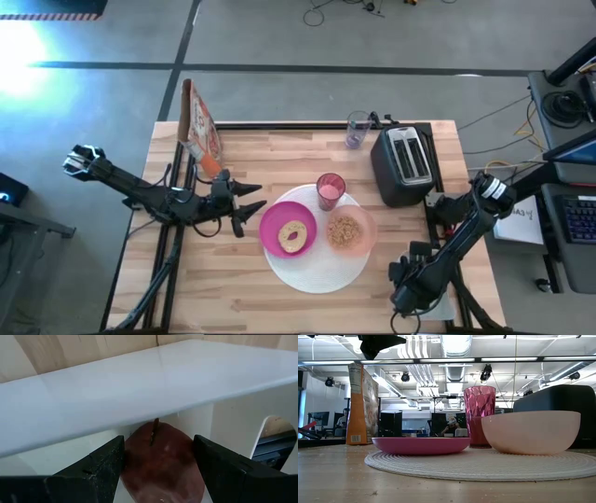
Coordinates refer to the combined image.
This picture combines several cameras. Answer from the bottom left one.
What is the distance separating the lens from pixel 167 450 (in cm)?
9.8

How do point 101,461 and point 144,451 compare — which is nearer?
point 101,461

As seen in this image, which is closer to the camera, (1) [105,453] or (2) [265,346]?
(1) [105,453]

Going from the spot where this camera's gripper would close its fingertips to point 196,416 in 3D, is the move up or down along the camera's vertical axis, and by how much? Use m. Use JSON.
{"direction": "up", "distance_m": 0.022}

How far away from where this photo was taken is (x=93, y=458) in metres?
0.071

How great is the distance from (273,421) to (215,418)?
0.070m

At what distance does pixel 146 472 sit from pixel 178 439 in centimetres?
3.0

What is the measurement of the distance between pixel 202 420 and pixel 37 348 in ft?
0.479

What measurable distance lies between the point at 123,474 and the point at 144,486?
17 mm

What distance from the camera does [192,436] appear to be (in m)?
0.162

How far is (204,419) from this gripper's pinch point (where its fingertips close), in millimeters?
65

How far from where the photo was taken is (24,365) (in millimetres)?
104

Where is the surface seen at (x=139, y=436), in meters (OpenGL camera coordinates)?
(-0.006, -0.012, -0.106)

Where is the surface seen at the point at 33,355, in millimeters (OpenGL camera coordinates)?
(-78, 43, -101)

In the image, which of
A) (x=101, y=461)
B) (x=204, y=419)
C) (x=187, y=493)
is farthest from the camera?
(x=204, y=419)

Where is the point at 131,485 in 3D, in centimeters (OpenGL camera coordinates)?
(-1.1, -4.2, -9.6)

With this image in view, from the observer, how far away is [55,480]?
0.119 ft

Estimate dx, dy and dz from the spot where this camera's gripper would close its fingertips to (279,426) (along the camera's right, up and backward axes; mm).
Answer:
(136, 11, -60)

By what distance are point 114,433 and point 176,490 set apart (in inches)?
2.94

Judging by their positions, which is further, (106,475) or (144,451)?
(144,451)

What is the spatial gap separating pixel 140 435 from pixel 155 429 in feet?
0.038

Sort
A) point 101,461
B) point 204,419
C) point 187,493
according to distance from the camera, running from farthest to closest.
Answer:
point 204,419 → point 187,493 → point 101,461

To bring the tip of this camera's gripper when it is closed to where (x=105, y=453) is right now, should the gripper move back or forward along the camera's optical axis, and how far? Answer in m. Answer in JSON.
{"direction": "back", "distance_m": 0.034}

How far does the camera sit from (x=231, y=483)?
2.68 inches

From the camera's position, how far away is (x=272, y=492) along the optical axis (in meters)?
0.049

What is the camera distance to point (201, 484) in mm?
105

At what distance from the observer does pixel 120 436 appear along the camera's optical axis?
10.2 cm
